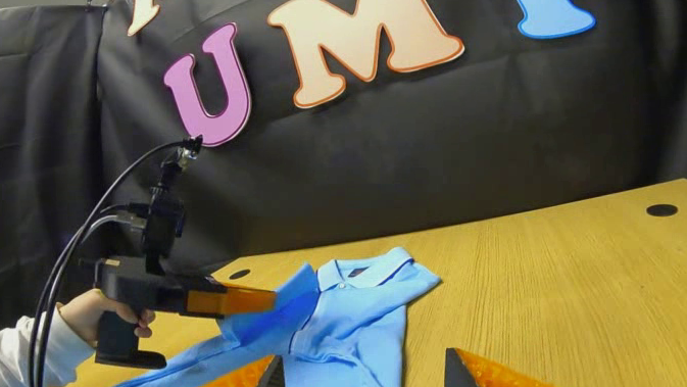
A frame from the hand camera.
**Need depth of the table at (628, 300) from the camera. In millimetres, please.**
200 mm

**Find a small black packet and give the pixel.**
Not found

